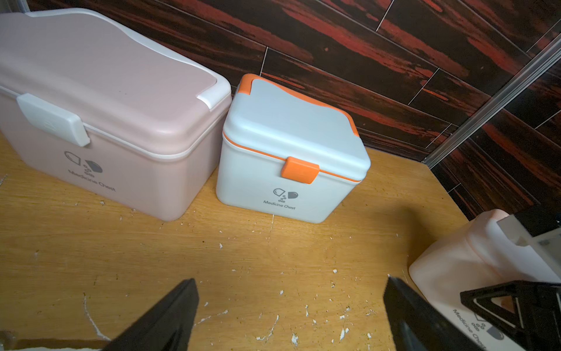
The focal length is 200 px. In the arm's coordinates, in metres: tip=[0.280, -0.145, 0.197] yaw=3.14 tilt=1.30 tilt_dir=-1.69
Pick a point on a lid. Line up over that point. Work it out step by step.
Lid: at (279, 123)
Where the gripper would land: (220, 349)
Gap right in the image ≈ 0.002 m
Gap up in the image ≈ 0.196 m
Image right, in the arm's axes = (cos(yaw), sin(yaw)) = (cos(3.14), sin(3.14)) = (-1.000, 0.002)
Image up, in the arm's axes = (-sin(yaw), cos(yaw)) = (-0.002, -1.000)
Move = gap right * image right + gap up * image up = 0.002 * (-1.000, 0.002) + 0.196 * (-0.002, -1.000) = (-0.002, -0.196) m
Target = tip + move = (0.280, -0.145) + (-0.002, -0.196) = (0.278, -0.341) m
Length of the move = sqrt((-0.002)^2 + (-0.196)^2) = 0.196 m
Lined up to begin with (within 0.02 m)? 0.196 >= 0.02, so no
